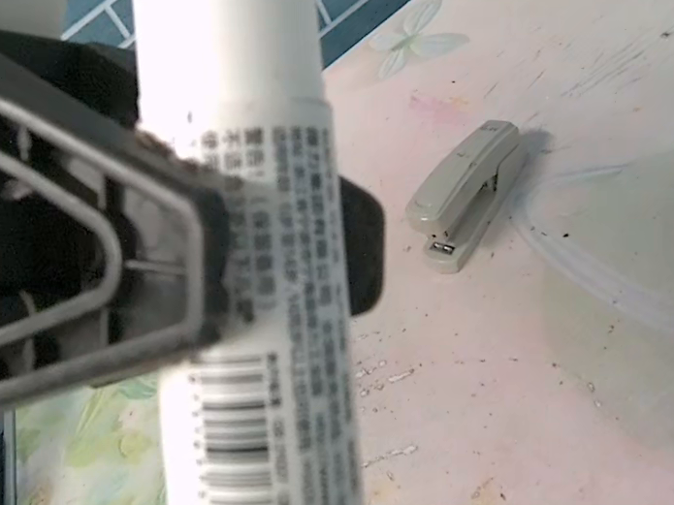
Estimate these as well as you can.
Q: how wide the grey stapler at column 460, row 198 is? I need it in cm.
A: Something like 5.2 centimetres.
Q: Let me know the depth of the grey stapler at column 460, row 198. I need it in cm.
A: Roughly 41.8 centimetres from the viewpoint.
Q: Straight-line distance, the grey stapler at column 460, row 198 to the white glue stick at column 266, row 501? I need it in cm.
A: They're about 36.8 centimetres apart.
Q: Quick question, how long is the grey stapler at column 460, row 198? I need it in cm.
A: About 10.0 centimetres, I think.
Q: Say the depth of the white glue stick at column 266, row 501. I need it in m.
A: That's 0.073 metres.
